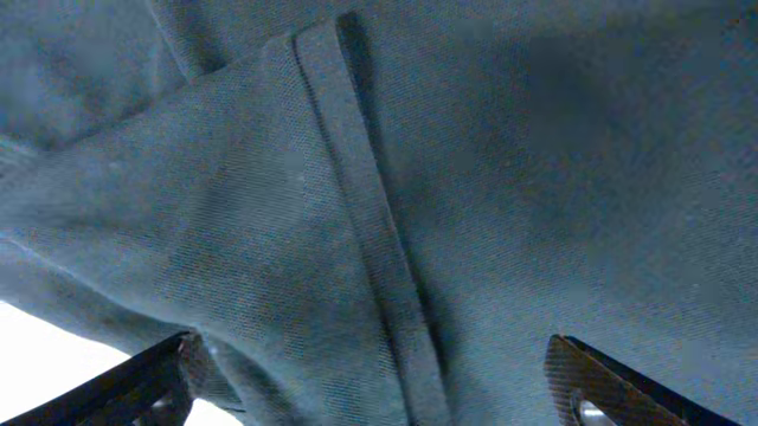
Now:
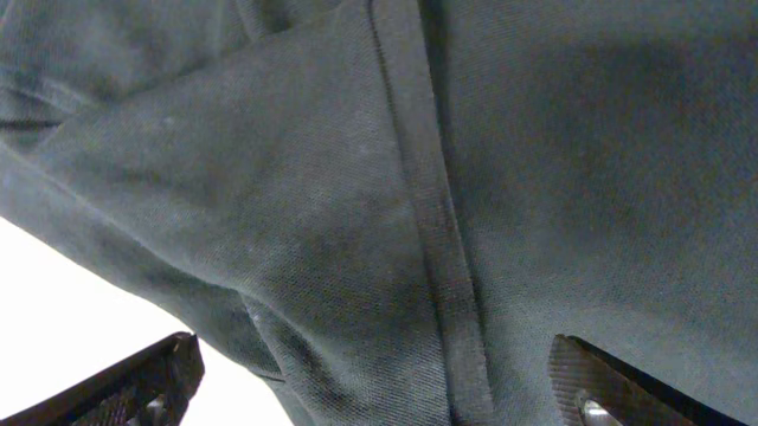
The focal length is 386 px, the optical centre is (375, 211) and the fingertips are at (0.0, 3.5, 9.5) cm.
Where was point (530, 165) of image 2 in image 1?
[462, 177]
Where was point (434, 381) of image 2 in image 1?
[390, 395]
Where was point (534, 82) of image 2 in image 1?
[457, 100]
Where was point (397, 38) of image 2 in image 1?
[322, 70]
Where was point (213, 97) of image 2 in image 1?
[154, 139]
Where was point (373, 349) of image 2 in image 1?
[326, 371]
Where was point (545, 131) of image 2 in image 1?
[472, 145]
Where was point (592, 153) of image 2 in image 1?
[518, 161]
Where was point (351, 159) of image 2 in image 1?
[290, 188]
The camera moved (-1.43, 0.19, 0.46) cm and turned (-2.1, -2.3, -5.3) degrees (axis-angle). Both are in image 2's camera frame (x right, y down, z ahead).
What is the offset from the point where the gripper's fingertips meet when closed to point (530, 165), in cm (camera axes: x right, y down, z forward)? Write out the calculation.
Match in image 1: (462, 177)
Lens distortion: small
With the camera's turn undone = (462, 177) rotated by (2.1, 2.3, 5.3) degrees = (482, 171)
Disparity in x = 482 - 530 = -48 px
Pixels from centre = 482 - 375 = 107 px
Depth = (focal length * move right - pixels from centre * move ahead) / disparity = (386 * (-1.43) - 107 * 0.46) / (-48) = (-551.98 - 49.22) / (-48) = -601.2 / (-48) = 12.5 cm
Right of the camera = (x - centre x) * depth / focal length = (530 - 375) * 12.5 / 386 = 5.0 cm
Down from the camera = (y - centre y) * depth / focal length = (165 - 211) * 12.5 / 386 = -1.5 cm
From the fingertips = (right, down, depth) - fingertips = (5.0, -1.5, 12.5) - (0.0, 3.5, 9.5) = (5.0, -5.0, 3.0) cm
Would closing now pinch that exact spot? no
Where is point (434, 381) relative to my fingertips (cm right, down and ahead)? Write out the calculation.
Match in image 1: (390, 395)
Lens distortion: small
With the camera's turn undone = (390, 395) rotated by (2.1, 2.3, 5.3) degrees = (389, 379)
Disparity in x = 389 - 434 = -45 px
Pixels from centre = 389 - 375 = 14 px
Depth = (focal length * move right - pixels from centre * move ahead) / disparity = (386 * (-1.43) - 14 * 0.46) / (-45) = (-551.98 - 6.44) / (-45) = -558.42 / (-45) = 12.4 cm
Right of the camera = (x - centre x) * depth / focal length = (434 - 375) * 12.4 / 386 = 1.9 cm
Down from the camera = (y - centre y) * depth / focal length = (381 - 211) * 12.4 / 386 = 5.5 cm
From the fingertips = (right, down, depth) - fingertips = (1.9, 5.5, 12.4) - (0.0, 3.5, 9.5) = (1.9, 2.0, 2.9) cm
Would closing now pinch that exact spot? no
